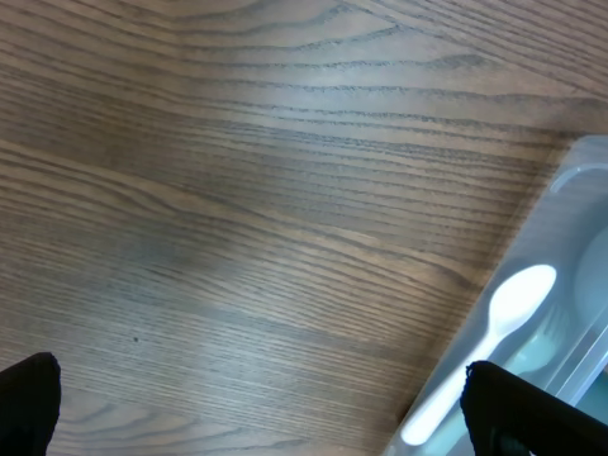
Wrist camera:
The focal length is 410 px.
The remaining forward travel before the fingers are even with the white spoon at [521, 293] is 0.15 m.
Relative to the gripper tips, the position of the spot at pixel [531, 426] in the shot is lower.
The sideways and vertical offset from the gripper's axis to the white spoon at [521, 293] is 0.17 m right and 0.08 m down.
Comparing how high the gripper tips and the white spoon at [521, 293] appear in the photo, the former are lower.
